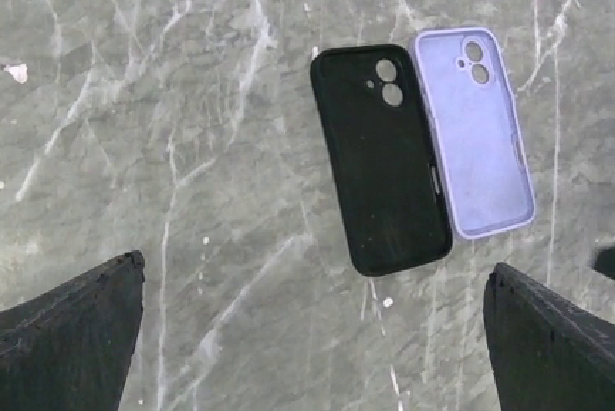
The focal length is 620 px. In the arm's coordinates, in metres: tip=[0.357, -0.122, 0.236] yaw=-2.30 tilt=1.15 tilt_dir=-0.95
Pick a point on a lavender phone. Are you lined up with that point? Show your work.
Lavender phone: at (458, 57)
Spot straight below the gripper: (156, 303)
Error right in the picture ≈ 0.205 m
Error up in the picture ≈ 0.187 m
Picture right, in the arm's axes = (cos(yaw), sin(yaw)) = (cos(-2.30), sin(-2.30)) = (-0.666, -0.746)
Picture up, in the arm's axes = (-sin(yaw), cos(yaw)) = (0.746, -0.666)
Move = error right · picture right + error up · picture up = 0.205 · (-0.666, -0.746) + 0.187 · (0.746, -0.666) = (0.003, -0.277) m
Goal = tip + move = (0.357, -0.122) + (0.003, -0.277) = (0.360, -0.399) m
Length of the move = √(0.003² + (-0.277)²) = 0.277 m
Lined up (within 0.02 m)? 0.277 ≥ 0.02, so no
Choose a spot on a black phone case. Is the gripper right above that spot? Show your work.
Black phone case: at (378, 132)
Spot straight below the gripper: (156, 303)
Error right in the picture ≈ 0.136 m
Error up in the picture ≈ 0.118 m
Picture right, in the arm's axes = (cos(yaw), sin(yaw)) = (cos(-2.30), sin(-2.30)) = (-0.666, -0.746)
Picture up, in the arm's axes = (-sin(yaw), cos(yaw)) = (0.746, -0.666)
Move = error right · picture right + error up · picture up = 0.136 · (-0.666, -0.746) + 0.118 · (0.746, -0.666) = (-0.003, -0.180) m
Goal = tip + move = (0.357, -0.122) + (-0.003, -0.180) = (0.354, -0.302) m
Length of the move = √((-0.003)² + (-0.180)²) = 0.180 m
Lined up (within 0.02 m)? 0.180 ≥ 0.02, so no
